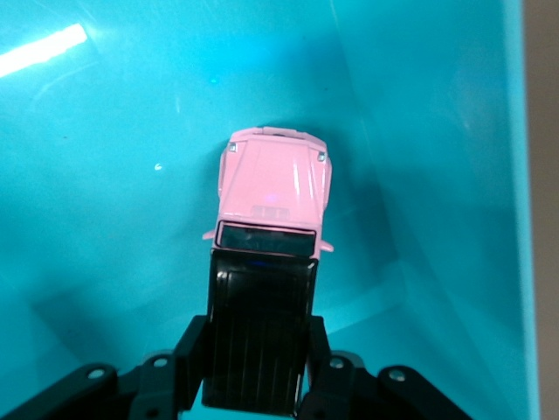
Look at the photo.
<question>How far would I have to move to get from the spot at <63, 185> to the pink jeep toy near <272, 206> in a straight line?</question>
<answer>11.3 centimetres</answer>
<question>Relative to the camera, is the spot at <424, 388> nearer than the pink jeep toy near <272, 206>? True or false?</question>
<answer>true</answer>
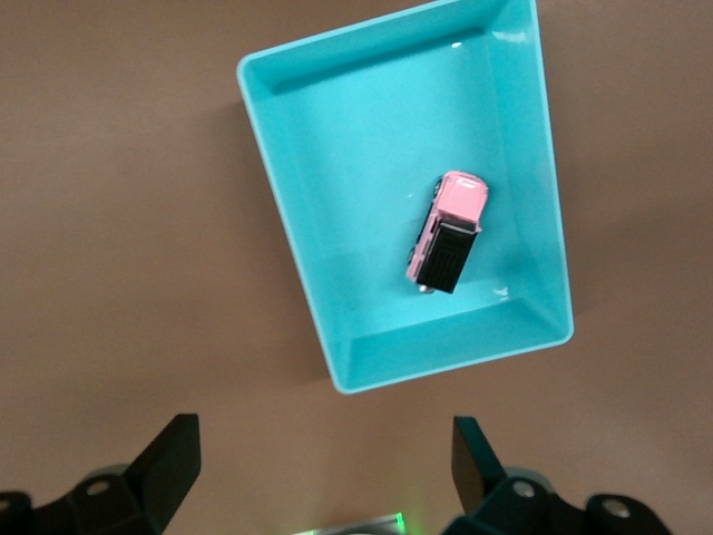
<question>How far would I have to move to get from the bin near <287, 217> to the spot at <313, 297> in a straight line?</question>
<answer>7.5 centimetres</answer>
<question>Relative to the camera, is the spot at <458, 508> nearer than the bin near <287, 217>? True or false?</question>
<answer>false</answer>
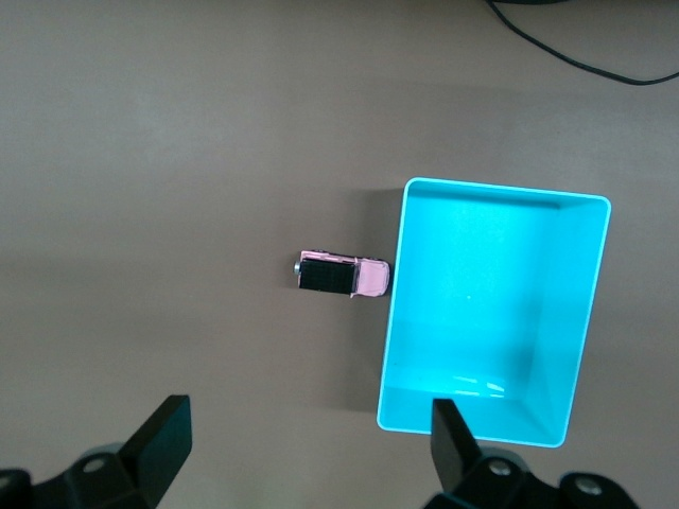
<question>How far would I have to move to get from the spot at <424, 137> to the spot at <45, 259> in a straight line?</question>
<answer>56.0 centimetres</answer>
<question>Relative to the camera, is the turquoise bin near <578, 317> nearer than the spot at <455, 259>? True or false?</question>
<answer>true</answer>
